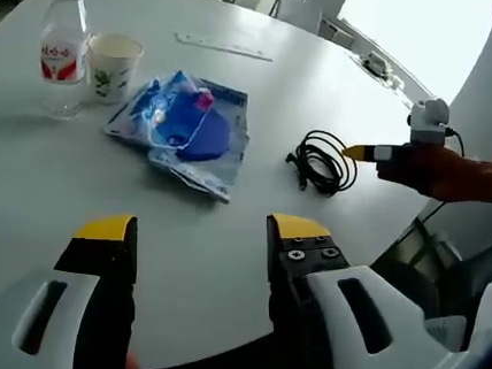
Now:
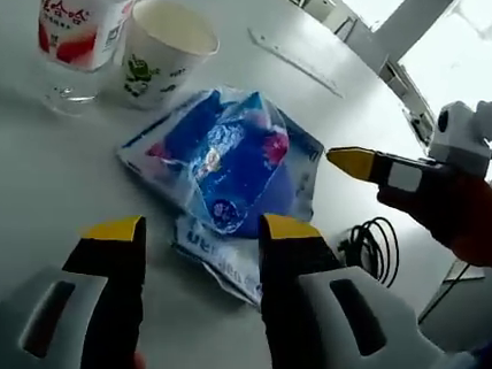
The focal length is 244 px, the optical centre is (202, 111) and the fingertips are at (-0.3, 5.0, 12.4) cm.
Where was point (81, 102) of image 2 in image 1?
[73, 107]
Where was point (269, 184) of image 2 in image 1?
[204, 122]
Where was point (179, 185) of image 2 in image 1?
[142, 130]
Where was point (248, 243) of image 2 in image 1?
[202, 163]
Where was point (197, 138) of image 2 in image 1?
[147, 107]
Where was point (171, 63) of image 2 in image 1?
[119, 68]
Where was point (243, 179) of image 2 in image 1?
[183, 122]
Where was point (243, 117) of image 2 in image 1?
[174, 89]
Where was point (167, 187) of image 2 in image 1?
[137, 136]
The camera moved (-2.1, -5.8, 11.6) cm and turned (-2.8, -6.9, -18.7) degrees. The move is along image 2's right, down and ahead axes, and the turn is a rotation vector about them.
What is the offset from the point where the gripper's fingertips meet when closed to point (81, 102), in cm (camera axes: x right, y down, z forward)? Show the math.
In image 1: (73, 107)
Lens distortion: too large to triangulate
Estimated depth ≈ 16.7 cm
Right of the camera ≈ -9.1 cm
Down from the camera ≈ -0.7 cm
From the fingertips = (right, down, depth) - fingertips = (-9.1, -0.7, 16.7) - (-0.3, 5.0, 12.4) = (-8.8, -5.7, 4.3) cm
Between the fingers? no
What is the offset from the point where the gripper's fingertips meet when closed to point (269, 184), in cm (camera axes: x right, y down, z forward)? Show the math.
In image 1: (204, 122)
Lens distortion: small
Corrected for the turn = (204, 122) rotated by (2.8, 6.9, 18.7) degrees = (231, 115)
Shift in y = 115 - 184 = -69 px
Pixels from centre = 115 - 111 = 4 px
Depth = (focal length * move down - pixels from centre * move ahead) / shift = (244 * (-5.8) - 4 * 11.6) / (-69) = (-1415.2 - 46.4) / (-69) = -1461.6 / (-69) = 21.2 cm
Right of the camera ≈ 6.2 cm
Down from the camera ≈ 6.7 cm
From the fingertips = (right, down, depth) - fingertips = (6.2, 6.7, 21.2) - (-0.3, 5.0, 12.4) = (6.5, 1.7, 8.8) cm
Between the fingers? no
